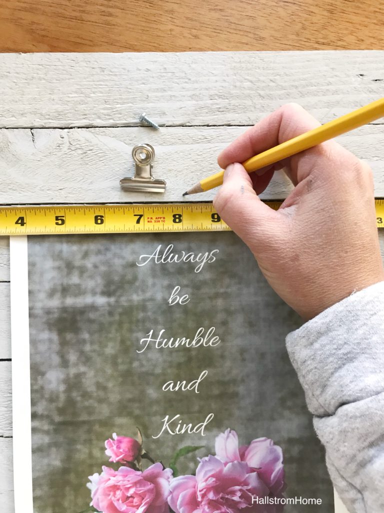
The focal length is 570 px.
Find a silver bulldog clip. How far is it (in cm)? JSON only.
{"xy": [143, 172], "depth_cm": 37.0}
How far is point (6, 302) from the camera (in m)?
0.368
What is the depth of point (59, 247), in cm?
36.9
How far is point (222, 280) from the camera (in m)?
0.372
